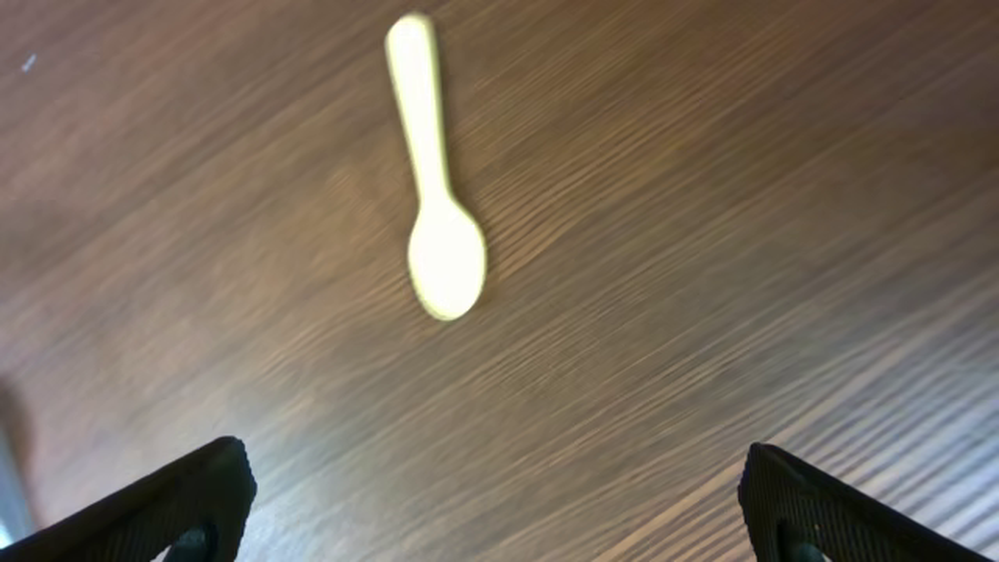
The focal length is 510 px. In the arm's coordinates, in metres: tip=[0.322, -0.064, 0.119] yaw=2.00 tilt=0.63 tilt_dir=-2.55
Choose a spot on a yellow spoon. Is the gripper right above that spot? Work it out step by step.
Yellow spoon: pixel (445, 241)
Spot straight below the gripper: (532, 416)
Gap right in the picture ≈ -0.039 m
Gap up in the picture ≈ 0.078 m
Picture right, in the arm's axes = (cos(yaw), sin(yaw)) = (cos(2.00), sin(2.00)) = (-0.416, 0.909)
Picture up, in the arm's axes = (-sin(yaw), cos(yaw)) = (-0.909, -0.416)
Move = gap right · picture right + gap up · picture up = -0.039 · (-0.416, 0.909) + 0.078 · (-0.909, -0.416) = (-0.055, -0.068) m
Goal = tip + move = (0.322, -0.064) + (-0.055, -0.068) = (0.267, -0.132) m
Distance to move = √((-0.055)² + (-0.068)²) = 0.087 m
Lined up (within 0.02 m)? 0.087 ≥ 0.02, so no
